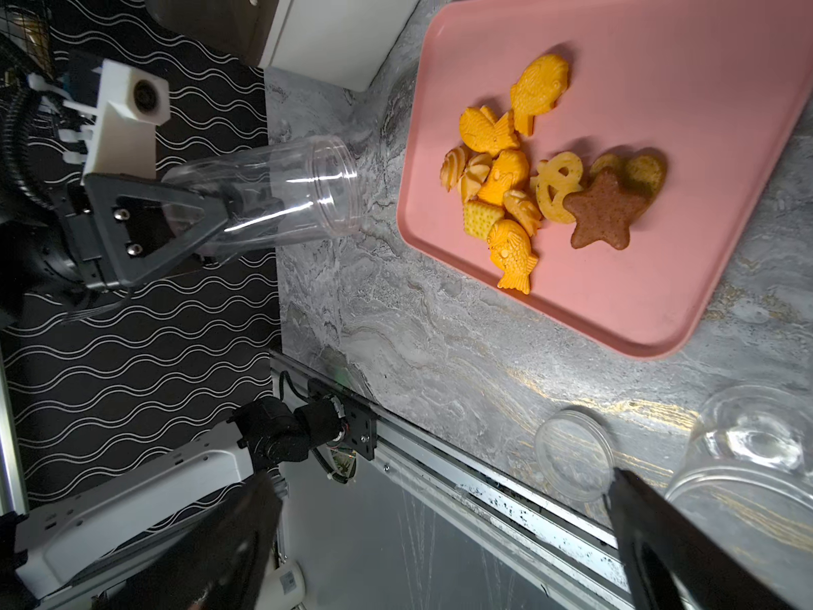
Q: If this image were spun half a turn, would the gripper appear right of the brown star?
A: Yes
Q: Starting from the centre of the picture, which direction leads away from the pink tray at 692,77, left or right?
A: Left
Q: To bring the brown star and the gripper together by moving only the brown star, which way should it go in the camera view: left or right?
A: Left
